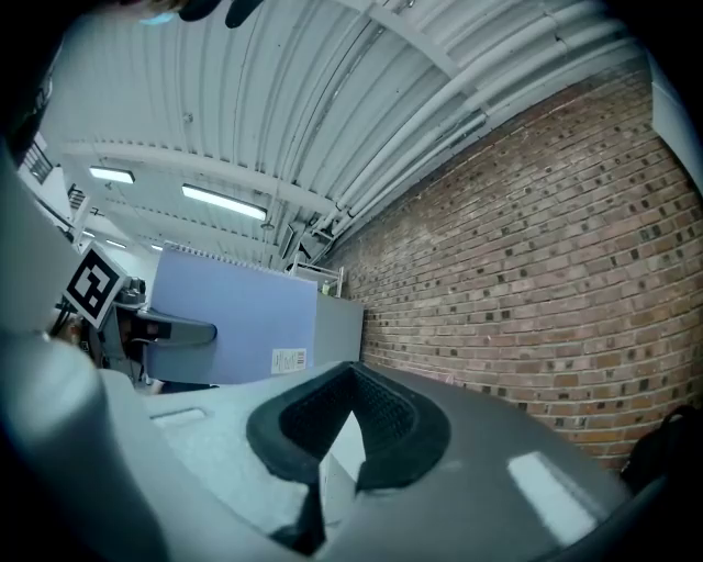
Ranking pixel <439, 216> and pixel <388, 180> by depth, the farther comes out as pixel <388, 180>.
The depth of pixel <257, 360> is 21.6cm.
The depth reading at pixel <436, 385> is 7.1cm.
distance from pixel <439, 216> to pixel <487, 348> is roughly 88.5cm
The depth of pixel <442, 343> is 84.4cm.
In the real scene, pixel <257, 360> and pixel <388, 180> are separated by 154.6cm, point to point.
